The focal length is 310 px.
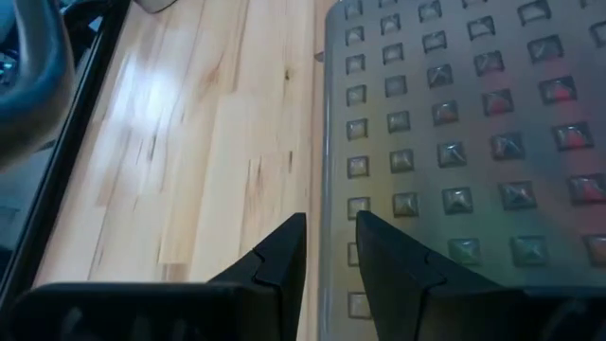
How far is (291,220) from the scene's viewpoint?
97 mm

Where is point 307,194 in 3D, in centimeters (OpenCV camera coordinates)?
(0.1, 1.4, 20.2)

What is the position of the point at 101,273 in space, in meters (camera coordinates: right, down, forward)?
(-0.184, 0.090, 0.275)

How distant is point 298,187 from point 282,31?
151 mm

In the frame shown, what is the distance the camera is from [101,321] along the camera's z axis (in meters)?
0.035

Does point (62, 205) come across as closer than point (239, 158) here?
No

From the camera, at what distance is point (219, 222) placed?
230 mm

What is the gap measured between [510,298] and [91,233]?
14.22 inches

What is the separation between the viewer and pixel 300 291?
0.086 meters

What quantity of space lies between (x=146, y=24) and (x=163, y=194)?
0.278 m

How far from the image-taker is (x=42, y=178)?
1.188 feet

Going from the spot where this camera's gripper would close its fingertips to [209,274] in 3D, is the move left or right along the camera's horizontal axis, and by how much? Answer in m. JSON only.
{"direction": "left", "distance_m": 0.078}

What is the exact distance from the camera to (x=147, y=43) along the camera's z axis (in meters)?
0.392

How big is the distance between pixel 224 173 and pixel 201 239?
0.053m

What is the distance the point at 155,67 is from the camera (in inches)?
14.11

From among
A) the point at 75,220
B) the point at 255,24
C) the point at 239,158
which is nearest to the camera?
the point at 239,158

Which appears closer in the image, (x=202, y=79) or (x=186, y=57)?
(x=202, y=79)

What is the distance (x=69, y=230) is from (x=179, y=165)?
0.163 m

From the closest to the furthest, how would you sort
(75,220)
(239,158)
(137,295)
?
(137,295)
(239,158)
(75,220)

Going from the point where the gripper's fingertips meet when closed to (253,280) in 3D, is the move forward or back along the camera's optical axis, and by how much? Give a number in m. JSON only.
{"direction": "back", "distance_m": 0.049}

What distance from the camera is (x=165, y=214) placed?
0.261 m

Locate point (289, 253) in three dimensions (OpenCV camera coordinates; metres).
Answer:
(-0.004, 0.019, 0.073)

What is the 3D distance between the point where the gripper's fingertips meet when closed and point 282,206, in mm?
102

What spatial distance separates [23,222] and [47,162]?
7.3 cm

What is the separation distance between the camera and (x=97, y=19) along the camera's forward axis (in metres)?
0.458

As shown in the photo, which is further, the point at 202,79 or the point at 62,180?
the point at 62,180

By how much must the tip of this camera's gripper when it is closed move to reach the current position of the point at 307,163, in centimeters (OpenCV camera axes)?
(-0.9, -2.6, 10.2)
